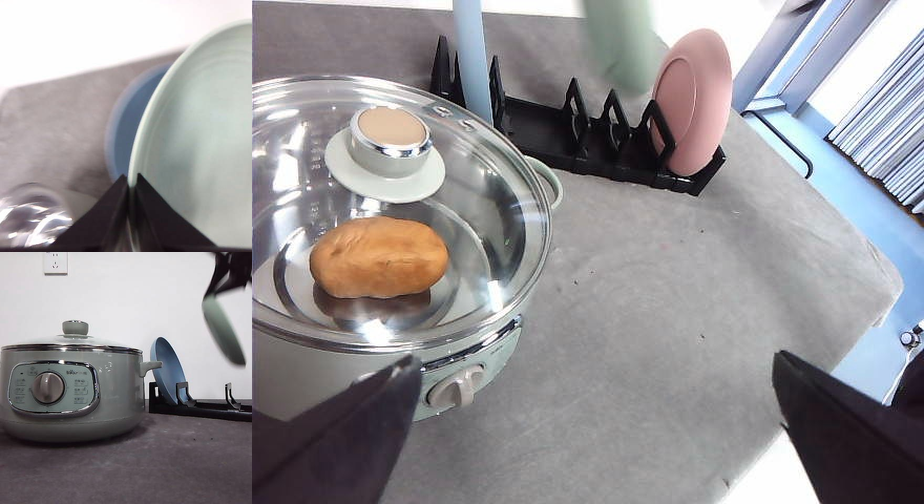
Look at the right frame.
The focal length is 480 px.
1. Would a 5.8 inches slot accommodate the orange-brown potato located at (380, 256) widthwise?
yes
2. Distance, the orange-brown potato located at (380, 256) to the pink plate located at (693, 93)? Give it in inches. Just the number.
18.0
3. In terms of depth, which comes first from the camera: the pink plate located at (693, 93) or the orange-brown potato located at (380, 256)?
orange-brown potato
